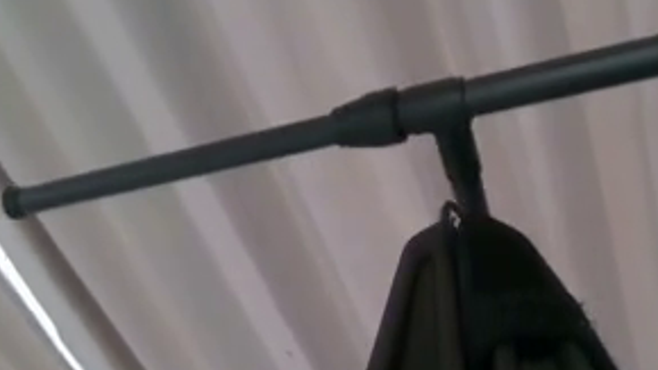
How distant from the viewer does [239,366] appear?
1499 millimetres

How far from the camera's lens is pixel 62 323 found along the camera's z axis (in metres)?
1.539

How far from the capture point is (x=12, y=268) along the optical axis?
1490mm

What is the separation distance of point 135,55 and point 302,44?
9.88 inches

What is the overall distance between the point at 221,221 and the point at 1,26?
0.435 metres

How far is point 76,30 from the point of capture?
1129 millimetres

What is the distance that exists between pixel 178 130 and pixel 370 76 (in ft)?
1.062

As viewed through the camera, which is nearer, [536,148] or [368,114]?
[368,114]

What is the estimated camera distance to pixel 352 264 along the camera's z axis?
127.9 cm

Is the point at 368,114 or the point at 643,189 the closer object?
the point at 368,114

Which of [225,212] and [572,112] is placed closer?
[572,112]

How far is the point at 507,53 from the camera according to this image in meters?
0.996

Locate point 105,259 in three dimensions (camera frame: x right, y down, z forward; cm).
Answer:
(-41.4, 14.3, 139.7)

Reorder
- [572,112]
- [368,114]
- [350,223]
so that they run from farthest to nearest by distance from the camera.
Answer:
[350,223] → [572,112] → [368,114]

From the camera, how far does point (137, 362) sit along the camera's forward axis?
63.25 inches

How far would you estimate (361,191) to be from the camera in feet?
3.883

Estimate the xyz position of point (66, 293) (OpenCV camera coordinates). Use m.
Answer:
(-0.520, 0.221, 1.493)

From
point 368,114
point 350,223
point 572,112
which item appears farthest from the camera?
point 350,223

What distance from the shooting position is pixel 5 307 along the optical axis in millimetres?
1567

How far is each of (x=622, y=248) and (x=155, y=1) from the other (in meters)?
0.798

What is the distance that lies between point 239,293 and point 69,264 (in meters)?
0.351

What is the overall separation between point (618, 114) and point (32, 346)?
129.9 cm

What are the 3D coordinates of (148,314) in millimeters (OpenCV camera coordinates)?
(-356, 259, 1468)
